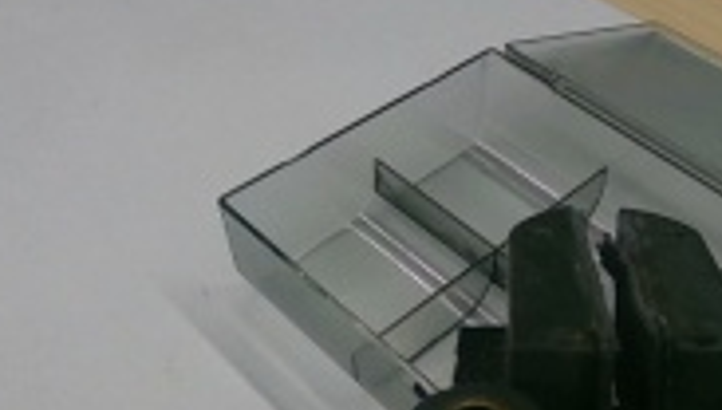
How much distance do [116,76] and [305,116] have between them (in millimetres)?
85

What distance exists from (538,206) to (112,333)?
0.15m

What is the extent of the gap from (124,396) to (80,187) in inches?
3.90

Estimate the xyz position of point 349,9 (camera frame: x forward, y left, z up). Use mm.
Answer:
(431, 4, 95)

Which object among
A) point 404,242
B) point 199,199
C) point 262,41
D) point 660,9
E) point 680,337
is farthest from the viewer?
point 660,9

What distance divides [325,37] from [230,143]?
8.3 cm

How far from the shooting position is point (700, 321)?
0.238 ft

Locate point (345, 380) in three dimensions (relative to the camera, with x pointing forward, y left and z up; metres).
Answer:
(0.278, 0.004, -0.056)

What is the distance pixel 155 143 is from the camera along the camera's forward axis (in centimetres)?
36.3

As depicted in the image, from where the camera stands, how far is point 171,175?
349 millimetres

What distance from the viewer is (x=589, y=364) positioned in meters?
0.07

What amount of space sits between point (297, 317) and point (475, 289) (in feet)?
0.19

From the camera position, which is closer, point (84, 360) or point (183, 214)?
point (84, 360)

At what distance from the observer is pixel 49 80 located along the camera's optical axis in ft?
1.29

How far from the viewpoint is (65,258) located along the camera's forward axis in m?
0.32

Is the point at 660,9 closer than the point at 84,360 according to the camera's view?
No

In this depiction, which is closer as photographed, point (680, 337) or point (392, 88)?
point (680, 337)

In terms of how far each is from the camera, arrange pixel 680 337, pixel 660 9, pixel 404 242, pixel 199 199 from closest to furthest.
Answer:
pixel 680 337
pixel 404 242
pixel 199 199
pixel 660 9

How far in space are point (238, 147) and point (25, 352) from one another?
0.368ft

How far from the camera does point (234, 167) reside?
0.35 metres

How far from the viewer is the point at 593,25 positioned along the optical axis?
41.8 centimetres

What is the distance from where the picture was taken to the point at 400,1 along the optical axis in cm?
43.7

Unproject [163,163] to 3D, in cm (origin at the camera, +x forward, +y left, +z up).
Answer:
(35.4, 7.4, 1.6)
